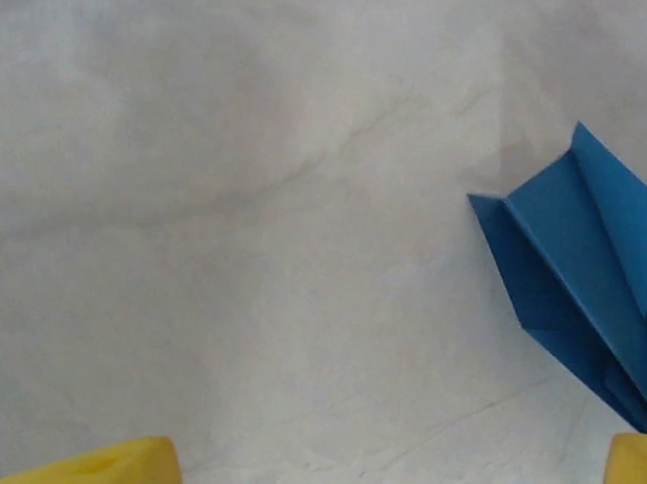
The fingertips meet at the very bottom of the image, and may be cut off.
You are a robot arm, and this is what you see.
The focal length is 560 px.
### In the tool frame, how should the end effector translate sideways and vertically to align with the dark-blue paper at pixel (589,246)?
4.1 in to the right, 2.0 in down.

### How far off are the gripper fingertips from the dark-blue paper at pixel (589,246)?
8.9 in.

